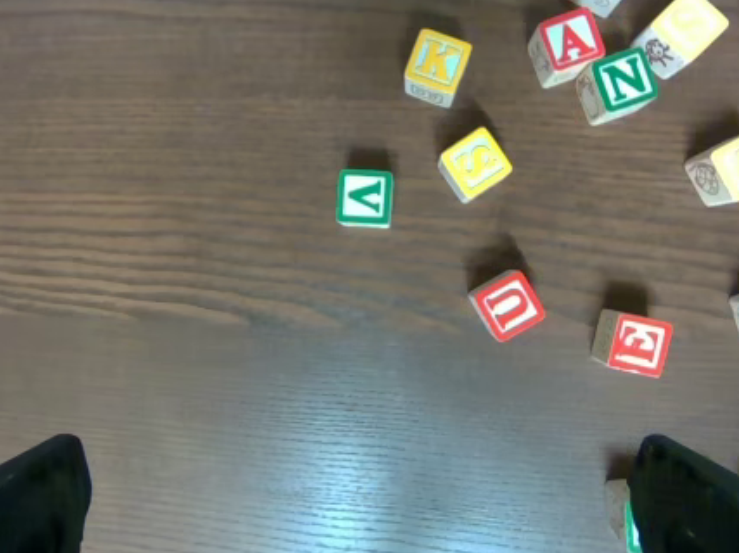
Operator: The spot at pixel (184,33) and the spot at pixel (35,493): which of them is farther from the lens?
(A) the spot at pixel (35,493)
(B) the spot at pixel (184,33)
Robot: B
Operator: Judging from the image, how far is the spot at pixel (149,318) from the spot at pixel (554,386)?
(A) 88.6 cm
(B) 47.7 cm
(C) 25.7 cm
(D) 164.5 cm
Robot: C
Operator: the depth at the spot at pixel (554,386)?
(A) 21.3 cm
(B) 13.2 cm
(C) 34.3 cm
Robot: C
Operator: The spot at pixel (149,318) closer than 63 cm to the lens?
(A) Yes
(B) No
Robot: A
